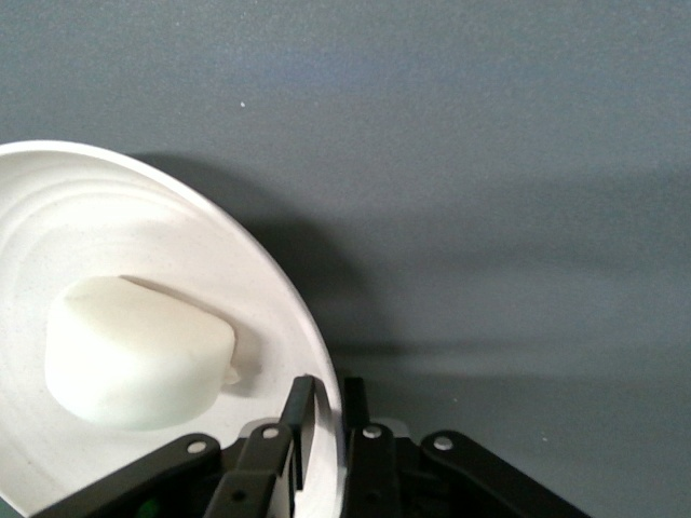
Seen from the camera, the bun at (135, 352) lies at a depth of 13.7 centimetres.
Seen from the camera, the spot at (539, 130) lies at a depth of 12.4 centimetres.
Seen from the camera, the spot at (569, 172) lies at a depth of 12.6 centimetres.
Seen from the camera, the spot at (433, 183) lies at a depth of 13.5 centimetres.
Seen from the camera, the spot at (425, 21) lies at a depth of 11.9 centimetres.
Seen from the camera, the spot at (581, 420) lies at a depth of 15.5 centimetres.
